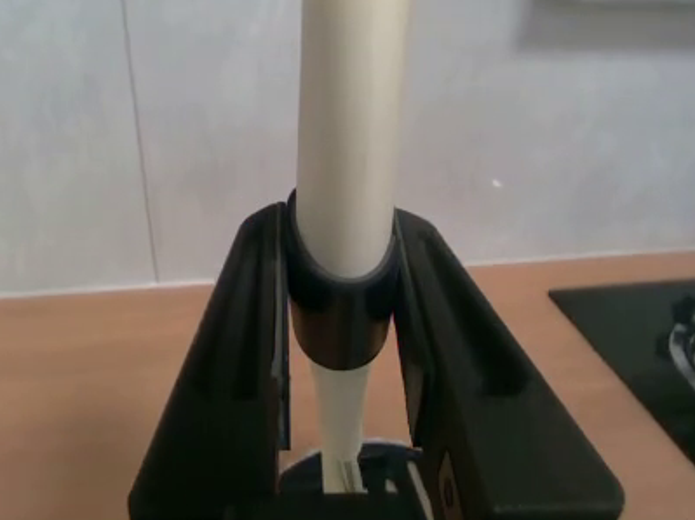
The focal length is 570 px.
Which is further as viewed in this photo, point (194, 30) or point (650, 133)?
point (650, 133)

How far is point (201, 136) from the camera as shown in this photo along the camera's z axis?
2.103 feet

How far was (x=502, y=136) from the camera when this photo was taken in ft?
2.39

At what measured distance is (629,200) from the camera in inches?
33.21

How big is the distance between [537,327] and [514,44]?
33.7 cm

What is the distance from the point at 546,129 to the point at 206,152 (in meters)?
0.43

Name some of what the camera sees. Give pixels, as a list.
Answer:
- knife [350,89]

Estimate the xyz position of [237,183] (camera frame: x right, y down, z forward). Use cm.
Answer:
(-13.5, -9.4, 68.6)

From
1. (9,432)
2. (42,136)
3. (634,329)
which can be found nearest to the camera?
(9,432)

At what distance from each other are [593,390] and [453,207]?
0.28 meters

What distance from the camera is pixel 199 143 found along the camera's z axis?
25.38 inches

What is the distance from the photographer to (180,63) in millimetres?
589

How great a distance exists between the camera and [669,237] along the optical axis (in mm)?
905

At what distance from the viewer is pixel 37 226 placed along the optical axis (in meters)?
0.66

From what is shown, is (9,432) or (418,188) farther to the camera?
(418,188)

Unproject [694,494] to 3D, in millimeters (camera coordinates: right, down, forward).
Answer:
(312, 213, 538)

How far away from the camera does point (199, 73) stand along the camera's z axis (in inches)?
23.59

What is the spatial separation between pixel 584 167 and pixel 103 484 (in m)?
0.69
